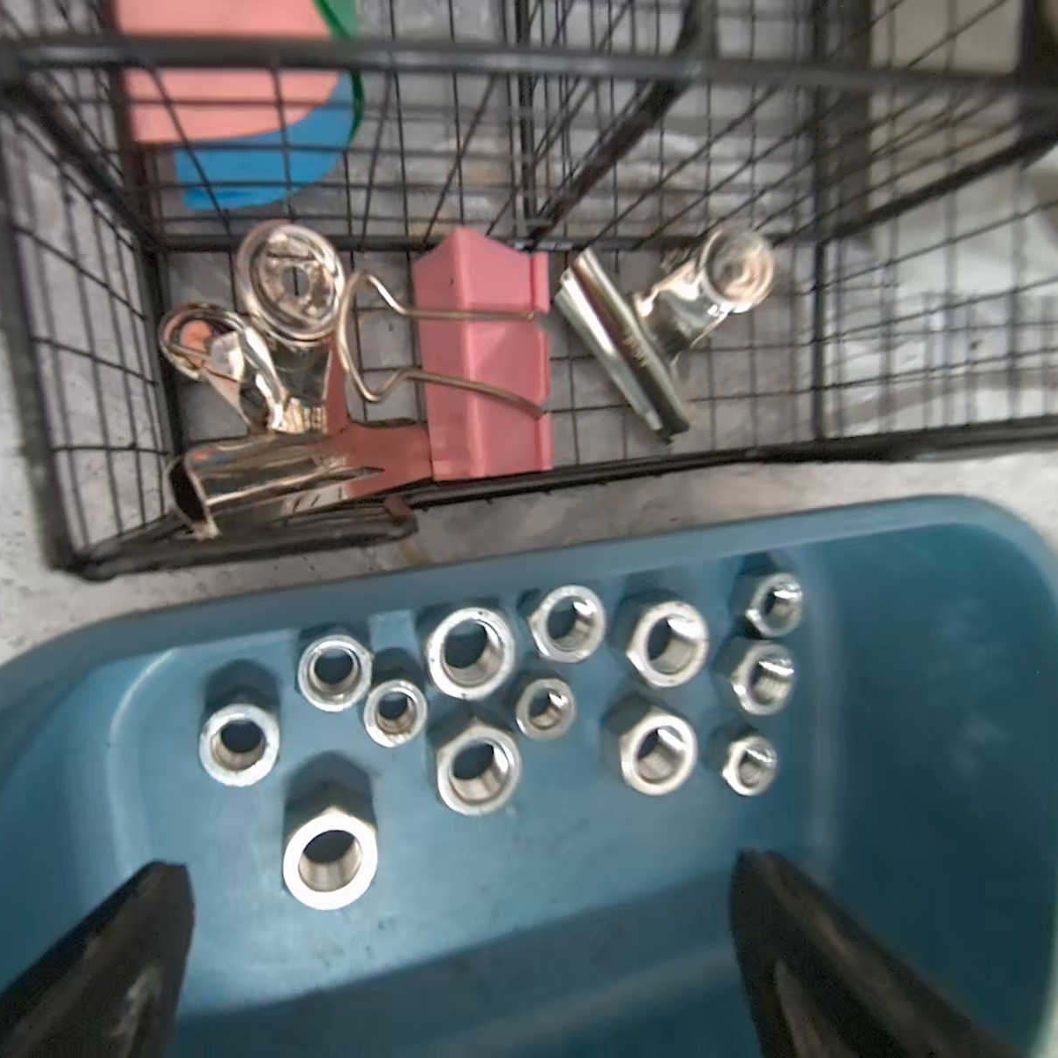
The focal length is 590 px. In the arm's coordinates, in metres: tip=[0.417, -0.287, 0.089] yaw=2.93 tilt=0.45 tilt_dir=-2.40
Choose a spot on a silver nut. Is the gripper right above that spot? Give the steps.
Silver nut: at (480, 762)
Where the gripper would land: (396, 718)
Offset right in the image ≈ 0.024 m
Offset up in the image ≈ -0.015 m
Image right, in the arm's axes = (cos(yaw), sin(yaw)) = (cos(2.93), sin(2.93)) = (-0.978, 0.210)
Image up, in the arm's axes = (-sin(yaw), cos(yaw)) = (-0.210, -0.978)
Move = offset right · image right + offset up · image up = 0.024 · (-0.978, 0.210) + (-0.015) · (-0.210, -0.978) = (-0.020, 0.020) m
New position = tip + move = (0.417, -0.287) + (-0.020, 0.020) = (0.397, -0.267) m
Distance to move = √((-0.020)² + 0.020²) = 0.028 m
Lined up (within 0.02 m)? 0.028 ≥ 0.02, so no
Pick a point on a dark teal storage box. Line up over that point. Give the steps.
Dark teal storage box: at (539, 931)
Where the gripper would land: (396, 718)
Offset right in the image ≈ 0.044 m
Offset up in the image ≈ -0.069 m
Image right, in the arm's axes = (cos(yaw), sin(yaw)) = (cos(2.93), sin(2.93)) = (-0.978, 0.210)
Image up, in the arm's axes = (-sin(yaw), cos(yaw)) = (-0.210, -0.978)
Move = offset right · image right + offset up · image up = 0.044 · (-0.978, 0.210) + (-0.069) · (-0.210, -0.978) = (-0.029, 0.077) m
New position = tip + move = (0.417, -0.287) + (-0.029, 0.077) = (0.388, -0.210) m
Distance to move = √((-0.029)² + 0.077²) = 0.082 m
Lined up to begin with (within 0.02 m)? 0.082 ≥ 0.02, so no
